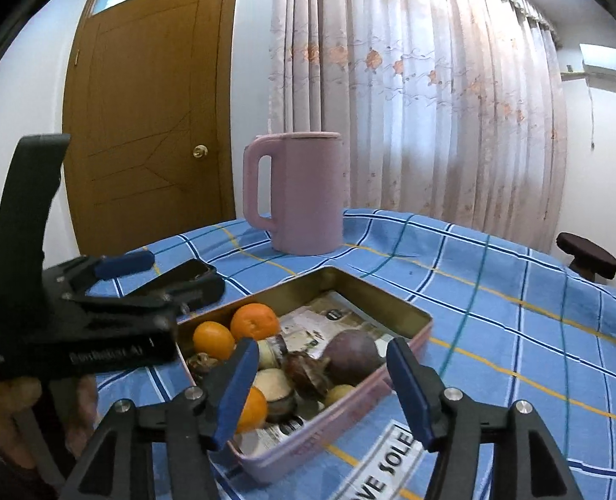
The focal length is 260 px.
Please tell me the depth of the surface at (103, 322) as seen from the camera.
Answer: 8.0 cm
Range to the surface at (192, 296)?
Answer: 12.5 cm
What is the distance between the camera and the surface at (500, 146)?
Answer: 116.5 cm
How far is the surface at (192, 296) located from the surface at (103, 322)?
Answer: 5.2 cm
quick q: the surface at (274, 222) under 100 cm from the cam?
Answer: yes
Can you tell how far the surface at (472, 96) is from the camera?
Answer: 100.2 cm
